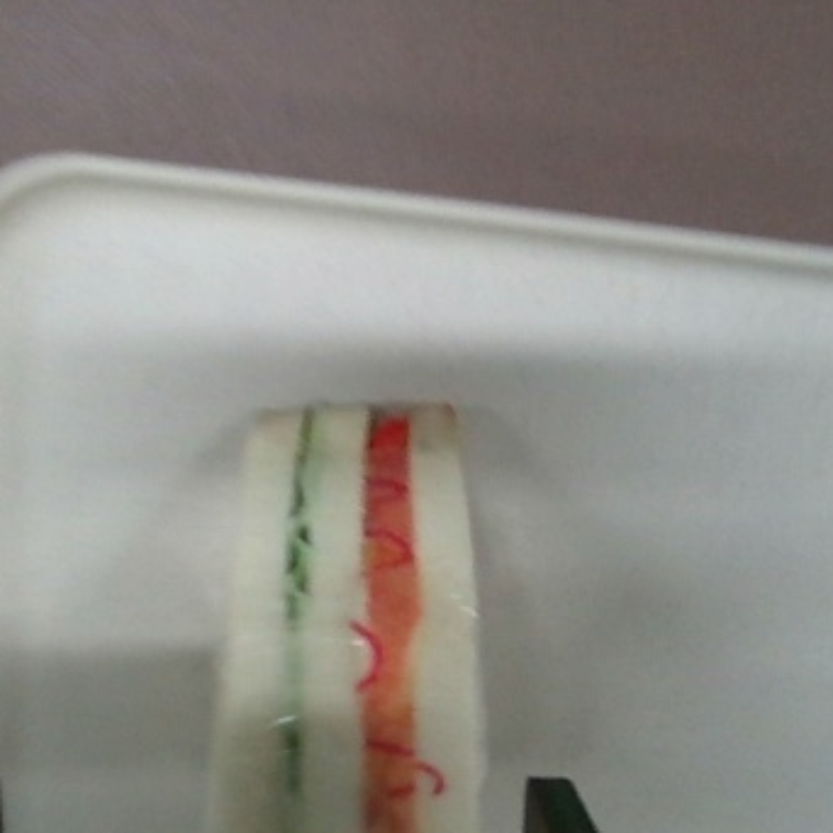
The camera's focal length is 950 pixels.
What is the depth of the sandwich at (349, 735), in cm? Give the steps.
Real size ≈ 5.4 cm
Endpoints: (213, 735), (483, 735)
Size in the image = 483 - 213 = 270 px
Depth = focal length * real size / size in the image = 950 * 5.4 / 270 = 19.0 cm
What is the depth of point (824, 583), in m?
0.241
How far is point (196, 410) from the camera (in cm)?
22.3
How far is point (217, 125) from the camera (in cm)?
21.0
